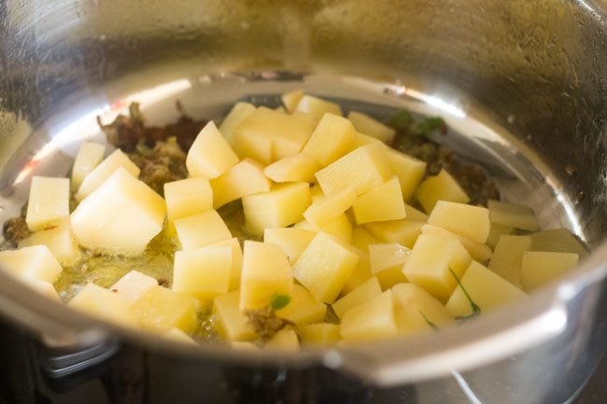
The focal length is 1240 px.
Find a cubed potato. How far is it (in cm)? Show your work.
Position in the image: (119, 215)
Endpoints: (74, 232), (163, 200)
Size in the image = sqrt((163 - 74)^2 + (232 - 200)^2) = 95 px
True size ≈ 2.9 cm
Distance = focal length * true size / size in the image = 1240 * 2.9 / 95 = 37.9 cm
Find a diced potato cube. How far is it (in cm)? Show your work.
Position in the image: (356, 171)
Endpoints: (318, 183), (387, 161)
Size in the image = sqrt((387 - 318)^2 + (183 - 161)^2) = 72 px
True size ≈ 2.2 cm
Distance = focal length * true size / size in the image = 1240 * 2.2 / 72 = 37.9 cm
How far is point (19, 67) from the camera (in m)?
0.408
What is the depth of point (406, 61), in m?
0.439
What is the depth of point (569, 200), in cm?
40.6
